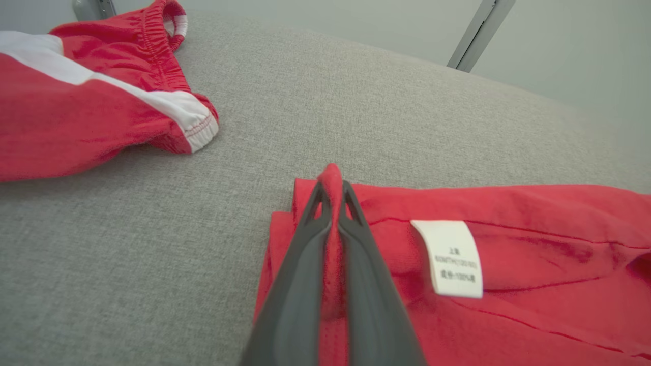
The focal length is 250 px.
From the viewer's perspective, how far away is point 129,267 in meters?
0.11

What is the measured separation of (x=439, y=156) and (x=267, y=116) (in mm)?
141

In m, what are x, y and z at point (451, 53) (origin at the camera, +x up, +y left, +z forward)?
(0.342, -0.353, 0.682)

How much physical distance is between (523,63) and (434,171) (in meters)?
0.75

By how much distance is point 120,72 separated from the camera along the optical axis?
6.83 inches

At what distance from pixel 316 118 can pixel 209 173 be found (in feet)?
0.30

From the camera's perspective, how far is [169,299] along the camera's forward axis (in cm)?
10.9

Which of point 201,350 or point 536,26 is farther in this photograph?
point 536,26

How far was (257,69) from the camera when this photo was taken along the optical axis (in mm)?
233

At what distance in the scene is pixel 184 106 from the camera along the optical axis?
13.7 cm

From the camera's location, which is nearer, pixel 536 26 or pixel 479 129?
pixel 479 129

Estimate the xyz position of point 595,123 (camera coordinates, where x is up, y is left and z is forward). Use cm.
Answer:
(7.6, -39.1, 33.7)

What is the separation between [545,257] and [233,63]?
0.910 feet

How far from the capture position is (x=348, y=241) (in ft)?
0.25

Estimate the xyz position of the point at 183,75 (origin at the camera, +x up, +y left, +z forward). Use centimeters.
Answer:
(8.2, 11.6, 20.0)

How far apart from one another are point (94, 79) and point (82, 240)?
0.08 meters

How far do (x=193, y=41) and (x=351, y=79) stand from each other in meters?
0.17

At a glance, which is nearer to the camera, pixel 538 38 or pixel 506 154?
pixel 506 154

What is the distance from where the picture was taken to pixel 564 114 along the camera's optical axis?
327mm

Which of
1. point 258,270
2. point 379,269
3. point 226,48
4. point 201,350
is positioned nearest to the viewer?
point 379,269

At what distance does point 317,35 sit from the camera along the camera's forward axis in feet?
1.09

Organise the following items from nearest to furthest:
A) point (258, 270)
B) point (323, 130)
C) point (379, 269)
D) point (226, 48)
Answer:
1. point (379, 269)
2. point (258, 270)
3. point (323, 130)
4. point (226, 48)

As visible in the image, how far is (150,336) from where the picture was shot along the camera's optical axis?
100mm
